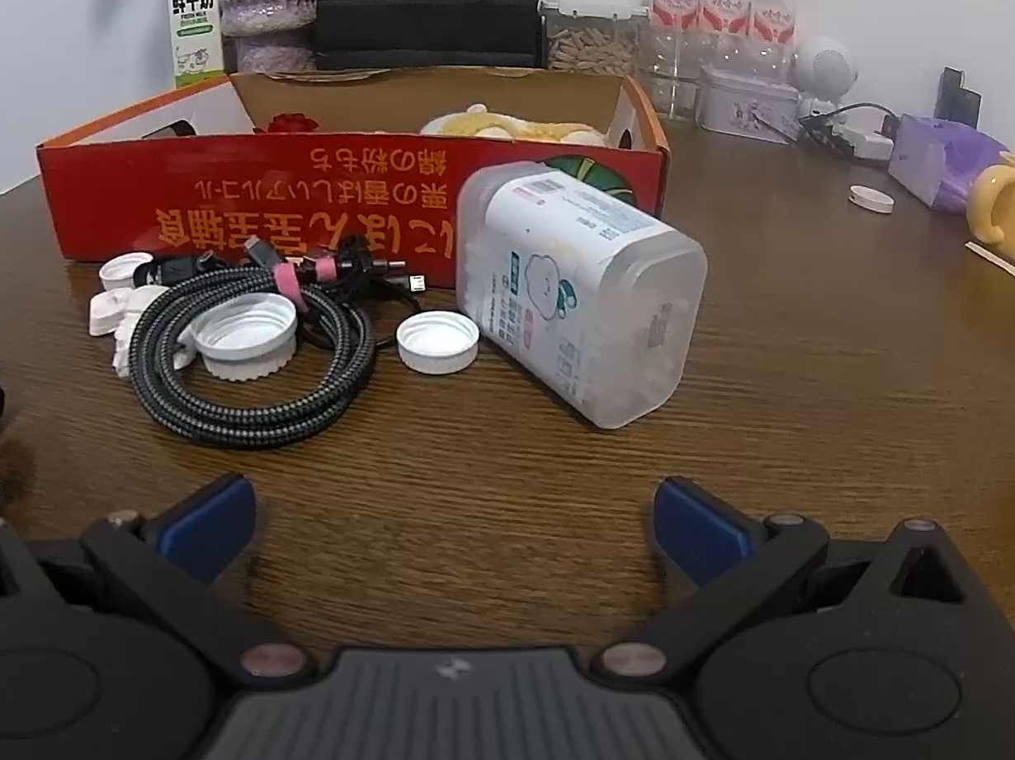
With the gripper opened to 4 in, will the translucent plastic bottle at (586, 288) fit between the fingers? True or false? True
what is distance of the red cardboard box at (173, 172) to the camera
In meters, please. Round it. 0.27 m
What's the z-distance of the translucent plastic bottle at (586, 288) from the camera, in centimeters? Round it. 17 cm
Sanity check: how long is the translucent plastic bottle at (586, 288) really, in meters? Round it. 0.09 m
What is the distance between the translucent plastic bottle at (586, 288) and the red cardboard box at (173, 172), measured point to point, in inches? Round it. 8 in
